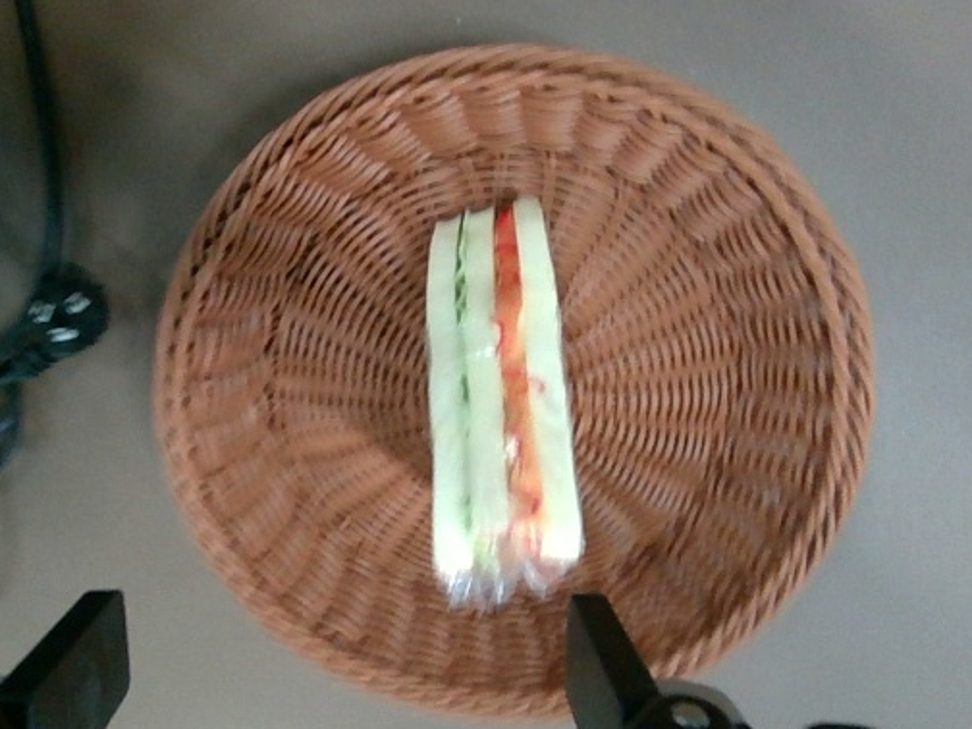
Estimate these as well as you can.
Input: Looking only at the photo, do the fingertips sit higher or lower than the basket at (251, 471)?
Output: lower
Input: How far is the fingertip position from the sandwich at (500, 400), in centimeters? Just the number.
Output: 11.9
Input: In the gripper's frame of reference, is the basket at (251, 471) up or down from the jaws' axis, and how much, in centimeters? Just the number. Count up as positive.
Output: -3.0
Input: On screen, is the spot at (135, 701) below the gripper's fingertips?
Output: yes
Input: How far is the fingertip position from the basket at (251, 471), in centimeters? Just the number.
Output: 20.0
